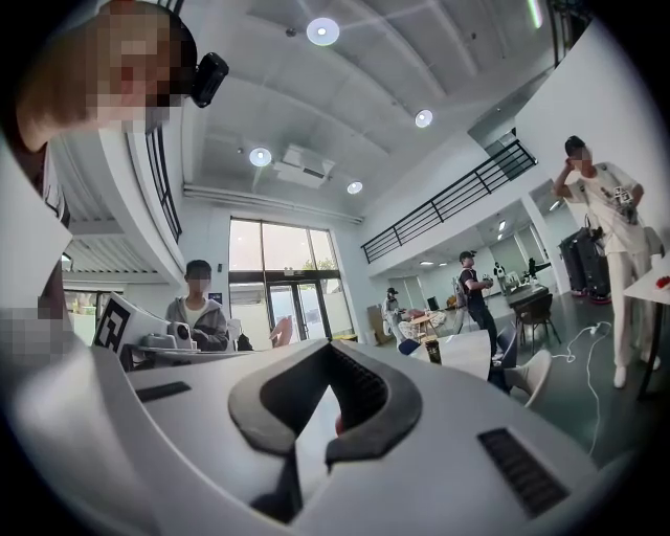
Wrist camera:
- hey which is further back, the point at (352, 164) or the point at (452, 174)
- the point at (352, 164)
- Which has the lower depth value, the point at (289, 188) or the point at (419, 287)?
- the point at (289, 188)
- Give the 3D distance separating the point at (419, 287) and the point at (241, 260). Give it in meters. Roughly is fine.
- around 8.1 meters
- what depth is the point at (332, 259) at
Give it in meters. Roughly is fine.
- around 5.7 meters
